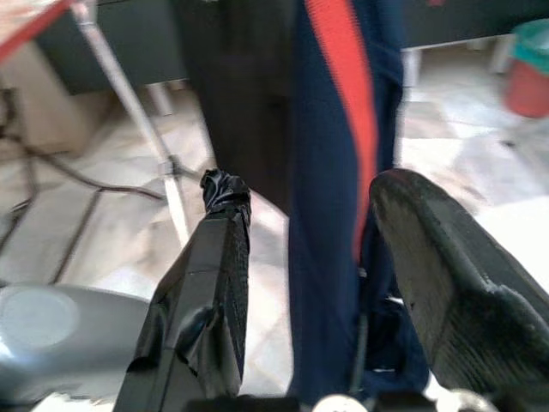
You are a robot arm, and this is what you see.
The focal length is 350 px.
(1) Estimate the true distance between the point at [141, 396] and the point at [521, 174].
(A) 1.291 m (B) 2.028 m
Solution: A
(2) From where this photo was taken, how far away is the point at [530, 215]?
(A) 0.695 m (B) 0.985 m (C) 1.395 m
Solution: B
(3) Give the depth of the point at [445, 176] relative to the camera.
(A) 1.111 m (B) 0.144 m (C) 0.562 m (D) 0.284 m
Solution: A
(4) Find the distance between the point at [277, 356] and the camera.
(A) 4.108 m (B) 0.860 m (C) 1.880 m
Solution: B
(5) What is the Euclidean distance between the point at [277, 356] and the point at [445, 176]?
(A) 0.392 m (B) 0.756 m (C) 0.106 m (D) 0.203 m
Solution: B
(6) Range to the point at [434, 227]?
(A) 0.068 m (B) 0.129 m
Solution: A
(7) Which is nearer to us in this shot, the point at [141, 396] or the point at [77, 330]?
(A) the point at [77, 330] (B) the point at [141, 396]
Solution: B
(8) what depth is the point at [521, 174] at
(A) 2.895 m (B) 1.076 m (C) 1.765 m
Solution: B
